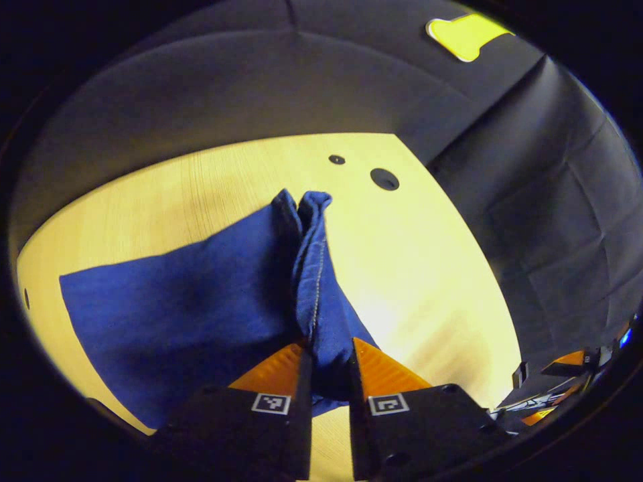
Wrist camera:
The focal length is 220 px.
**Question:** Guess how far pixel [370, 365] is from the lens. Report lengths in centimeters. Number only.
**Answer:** 9.9

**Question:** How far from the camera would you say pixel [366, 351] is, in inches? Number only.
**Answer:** 4.5

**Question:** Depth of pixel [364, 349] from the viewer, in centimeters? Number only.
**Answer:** 11.8

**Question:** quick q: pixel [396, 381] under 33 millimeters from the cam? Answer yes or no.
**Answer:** no

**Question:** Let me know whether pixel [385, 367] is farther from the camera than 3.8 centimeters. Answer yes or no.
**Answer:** yes

